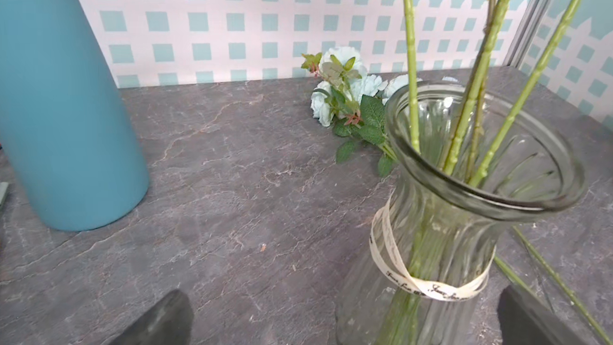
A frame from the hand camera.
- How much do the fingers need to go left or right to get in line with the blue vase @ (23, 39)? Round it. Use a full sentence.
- The lateral move that lines the hand up with the blue vase is 22cm left.
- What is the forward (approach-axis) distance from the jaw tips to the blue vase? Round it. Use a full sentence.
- The approach-axis offset between the TCP and the blue vase is 16cm.
